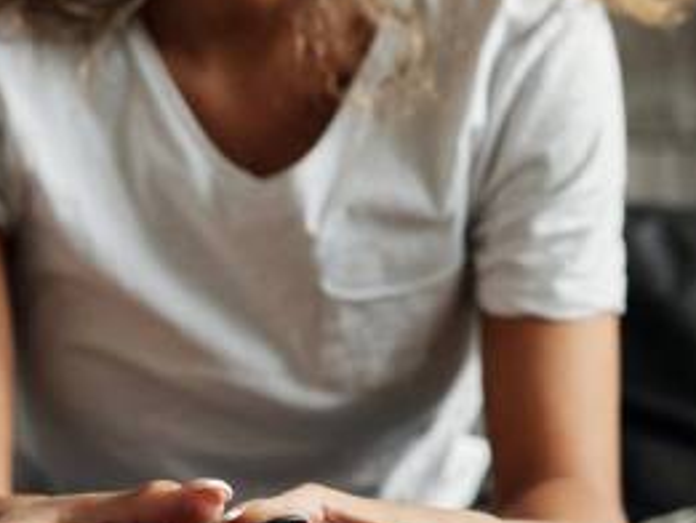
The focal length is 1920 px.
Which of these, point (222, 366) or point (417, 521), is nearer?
point (417, 521)

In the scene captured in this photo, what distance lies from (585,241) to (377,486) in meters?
0.21

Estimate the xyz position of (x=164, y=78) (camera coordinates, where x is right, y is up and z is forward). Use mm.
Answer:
(-113, 113, 1198)

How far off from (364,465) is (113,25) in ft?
1.03

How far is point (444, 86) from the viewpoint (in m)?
1.19

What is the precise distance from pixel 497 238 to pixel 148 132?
0.22 meters

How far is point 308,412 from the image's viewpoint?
1.17 meters

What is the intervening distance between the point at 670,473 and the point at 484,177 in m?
0.50

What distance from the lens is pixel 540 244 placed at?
1.12 meters

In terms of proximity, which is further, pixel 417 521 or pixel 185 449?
pixel 185 449

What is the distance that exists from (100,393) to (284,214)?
0.52 feet

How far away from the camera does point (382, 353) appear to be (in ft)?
3.87

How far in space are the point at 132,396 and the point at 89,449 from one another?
0.17 ft

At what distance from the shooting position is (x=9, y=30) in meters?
1.19

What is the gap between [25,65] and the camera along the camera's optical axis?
3.88ft

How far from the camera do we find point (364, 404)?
119 centimetres

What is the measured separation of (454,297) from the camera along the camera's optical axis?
119 centimetres

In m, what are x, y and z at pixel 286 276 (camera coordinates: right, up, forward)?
(-0.04, -0.01, 1.18)

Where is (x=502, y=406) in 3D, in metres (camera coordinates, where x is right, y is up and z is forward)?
(0.09, -0.08, 1.10)

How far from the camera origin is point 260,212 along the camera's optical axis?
3.85 feet

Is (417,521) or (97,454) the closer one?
(417,521)
